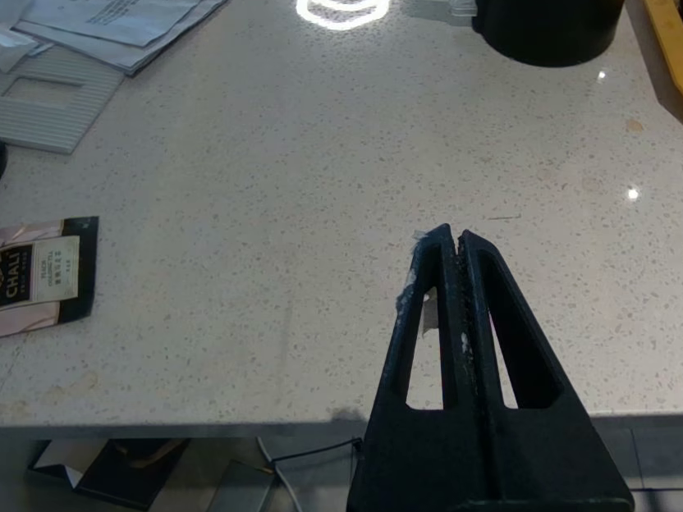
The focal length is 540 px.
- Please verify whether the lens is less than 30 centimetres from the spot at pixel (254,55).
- No
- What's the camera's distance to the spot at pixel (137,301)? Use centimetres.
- 39.6 centimetres.
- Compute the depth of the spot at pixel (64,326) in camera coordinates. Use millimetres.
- Estimated at 394 millimetres.
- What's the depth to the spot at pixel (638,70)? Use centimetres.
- I'd say 46.6 centimetres.
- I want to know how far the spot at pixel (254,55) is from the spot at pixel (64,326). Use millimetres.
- About 295 millimetres.
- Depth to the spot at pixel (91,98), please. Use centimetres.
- The camera is 50.6 centimetres from the spot at pixel (91,98).
